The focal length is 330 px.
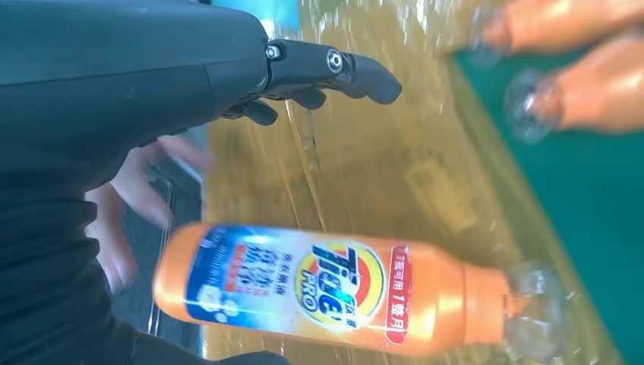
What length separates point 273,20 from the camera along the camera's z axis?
51.1 centimetres

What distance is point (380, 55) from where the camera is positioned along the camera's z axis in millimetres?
415

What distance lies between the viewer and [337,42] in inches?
17.61
